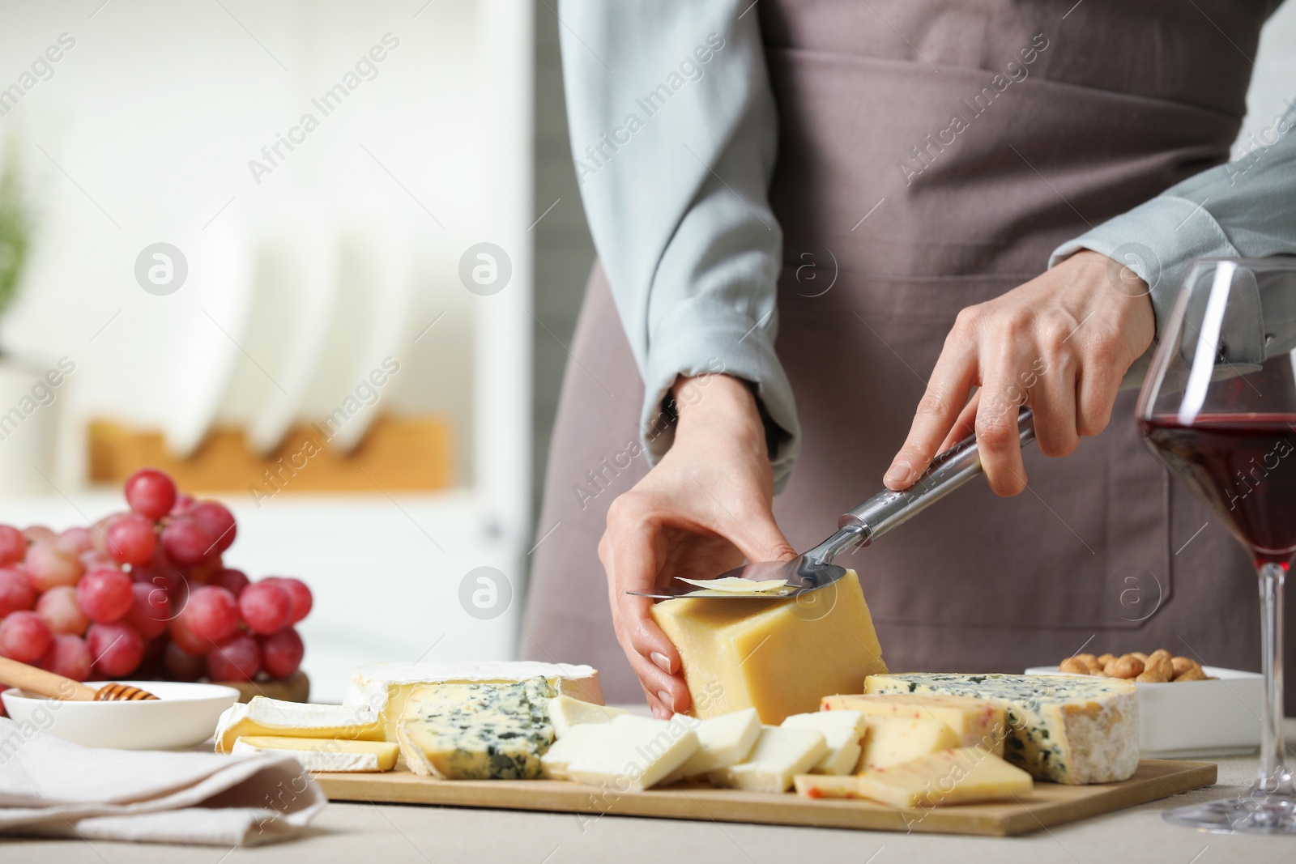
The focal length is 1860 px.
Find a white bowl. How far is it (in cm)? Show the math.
Location: (1195, 715)
Opposite edges: (1027, 674), (1257, 718)
Size in the image = sqrt((1257 - 1027)^2 + (718 - 674)^2) = 234 px
Physical size ≈ 11.3 cm
Depth = focal length * physical size / size in the image = 1860 * 11.3 / 234 = 89.8 cm
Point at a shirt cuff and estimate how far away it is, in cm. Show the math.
Location: (717, 358)
Opposite edges: (654, 329), (800, 433)
Size in the image = sqrt((800 - 654)^2 + (433 - 329)^2) = 179 px
Physical size ≈ 10.1 cm
Depth = focal length * physical size / size in the image = 1860 * 10.1 / 179 = 104.9 cm
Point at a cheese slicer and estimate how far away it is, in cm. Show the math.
Location: (855, 525)
Opposite edges: (638, 595), (1034, 432)
Size in the image = sqrt((1034 - 638)^2 + (595 - 432)^2) = 428 px
Physical size ≈ 21.3 cm
Depth = focal length * physical size / size in the image = 1860 * 21.3 / 428 = 92.6 cm
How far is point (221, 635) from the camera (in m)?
1.005
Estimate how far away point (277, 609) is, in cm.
101.6
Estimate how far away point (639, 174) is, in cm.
114.9
